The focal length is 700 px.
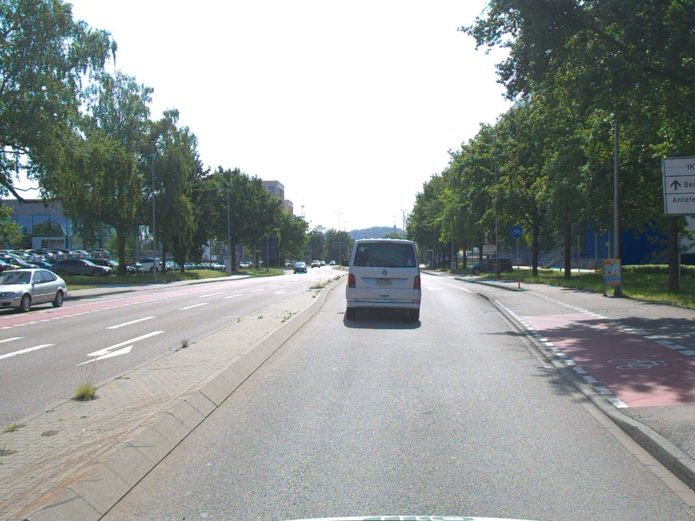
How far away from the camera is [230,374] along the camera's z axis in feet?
27.4

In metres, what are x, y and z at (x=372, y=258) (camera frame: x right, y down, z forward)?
(0.60, -0.05, 16.36)

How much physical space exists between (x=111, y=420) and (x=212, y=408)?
48.3 inches

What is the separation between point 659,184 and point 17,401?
15620 mm

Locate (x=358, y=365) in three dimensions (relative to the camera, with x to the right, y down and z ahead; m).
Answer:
(0.16, 1.44, 10.08)

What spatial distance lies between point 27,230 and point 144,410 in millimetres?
38234

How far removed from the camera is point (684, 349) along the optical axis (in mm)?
11128

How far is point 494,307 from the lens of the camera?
23217 mm

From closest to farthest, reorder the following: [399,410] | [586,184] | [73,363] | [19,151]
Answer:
[399,410] < [73,363] < [586,184] < [19,151]

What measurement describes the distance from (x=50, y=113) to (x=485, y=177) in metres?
32.6

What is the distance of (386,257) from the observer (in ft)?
53.8

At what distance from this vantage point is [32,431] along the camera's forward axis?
551 cm

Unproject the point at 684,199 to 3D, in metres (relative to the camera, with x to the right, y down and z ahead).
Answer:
(8.66, -1.50, 17.62)

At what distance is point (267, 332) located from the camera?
505 inches

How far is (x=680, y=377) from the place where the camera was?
28.6 feet

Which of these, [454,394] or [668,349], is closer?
[454,394]

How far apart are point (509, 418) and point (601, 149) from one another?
25619 mm

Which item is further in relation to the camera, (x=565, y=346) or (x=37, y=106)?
(x=37, y=106)

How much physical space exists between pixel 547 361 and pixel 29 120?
30.1 metres

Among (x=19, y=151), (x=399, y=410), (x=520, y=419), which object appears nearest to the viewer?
(x=520, y=419)

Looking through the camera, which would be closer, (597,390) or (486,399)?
(486,399)

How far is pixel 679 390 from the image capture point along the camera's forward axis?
791 cm

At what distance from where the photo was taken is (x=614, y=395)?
7.91 m
